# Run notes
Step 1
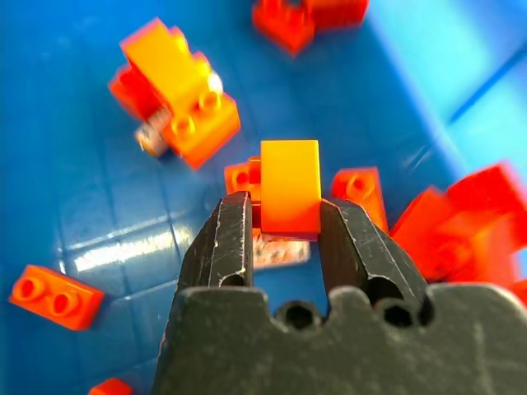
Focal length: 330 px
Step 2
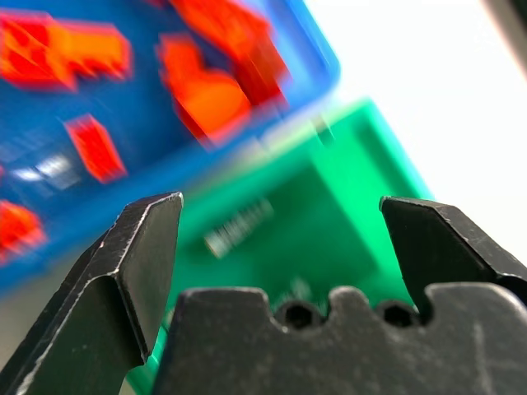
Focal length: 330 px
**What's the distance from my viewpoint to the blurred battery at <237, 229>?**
18.6 cm

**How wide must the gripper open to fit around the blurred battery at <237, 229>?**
1.5 cm

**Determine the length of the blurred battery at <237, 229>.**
4.4 cm

